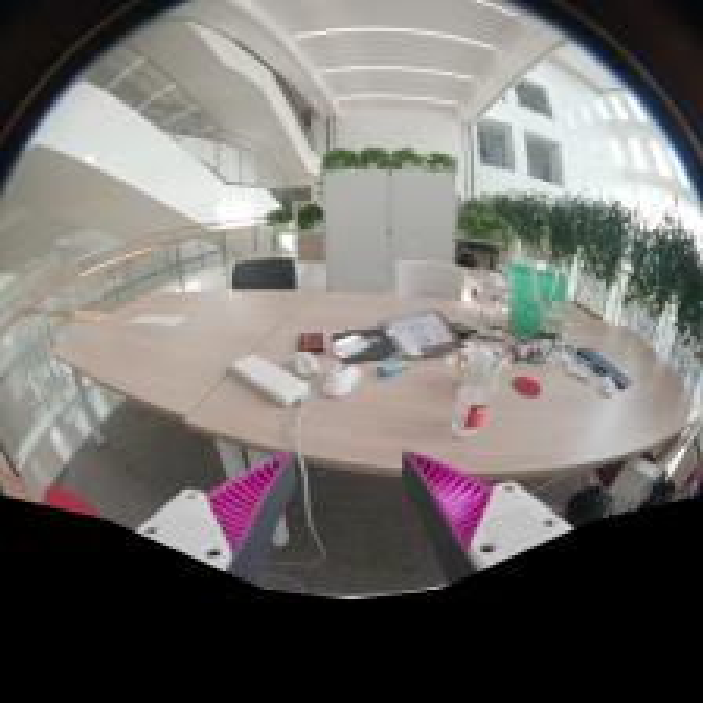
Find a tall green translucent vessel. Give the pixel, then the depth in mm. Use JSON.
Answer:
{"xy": [535, 299], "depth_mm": 859}

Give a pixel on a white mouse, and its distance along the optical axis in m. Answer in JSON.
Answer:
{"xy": [343, 378], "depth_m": 0.621}

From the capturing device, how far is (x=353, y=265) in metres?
3.154

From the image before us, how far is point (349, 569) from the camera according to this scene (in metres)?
0.801

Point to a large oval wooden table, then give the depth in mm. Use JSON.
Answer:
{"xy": [189, 353], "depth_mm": 781}

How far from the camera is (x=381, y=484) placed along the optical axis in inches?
47.09

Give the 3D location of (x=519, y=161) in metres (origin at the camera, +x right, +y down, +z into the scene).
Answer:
(4.131, -4.682, 4.534)

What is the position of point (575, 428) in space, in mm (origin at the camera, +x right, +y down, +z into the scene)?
(521, 184, 456)

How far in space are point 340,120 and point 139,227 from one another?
247.13 inches

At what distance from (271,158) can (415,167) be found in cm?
406.7

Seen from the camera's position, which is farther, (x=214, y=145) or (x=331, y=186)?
(x=214, y=145)

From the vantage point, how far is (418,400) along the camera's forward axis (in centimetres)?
59.3

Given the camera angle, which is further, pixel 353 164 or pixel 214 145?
pixel 214 145

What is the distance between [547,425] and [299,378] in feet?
1.999

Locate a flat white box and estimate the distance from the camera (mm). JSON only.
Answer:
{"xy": [271, 378], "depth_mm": 622}

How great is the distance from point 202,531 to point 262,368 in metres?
0.618

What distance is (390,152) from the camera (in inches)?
99.66

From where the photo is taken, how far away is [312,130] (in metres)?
5.800

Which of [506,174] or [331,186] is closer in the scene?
[331,186]

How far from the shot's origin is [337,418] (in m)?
0.542

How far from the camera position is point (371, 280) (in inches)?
125.91
